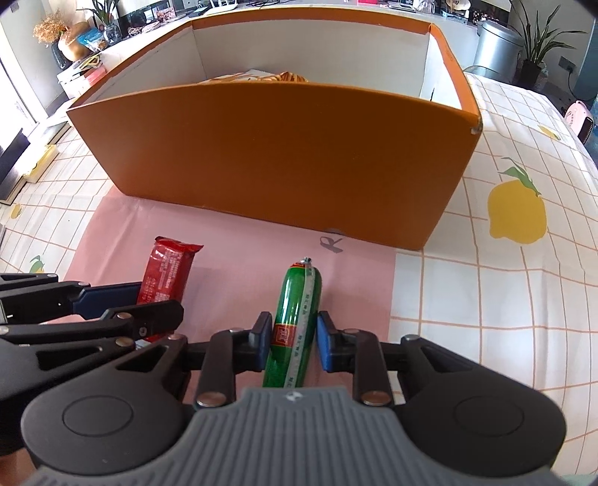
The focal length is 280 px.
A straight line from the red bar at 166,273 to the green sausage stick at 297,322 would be 3.1 inches long.
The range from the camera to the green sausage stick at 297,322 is 4.8 inches.
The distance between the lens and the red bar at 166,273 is 5.6 inches.
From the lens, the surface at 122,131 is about 6.2 inches away.
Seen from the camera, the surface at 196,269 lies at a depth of 7.3 inches.
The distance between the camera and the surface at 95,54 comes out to 50.1 inches.
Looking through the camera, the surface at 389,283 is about 6.7 inches away.
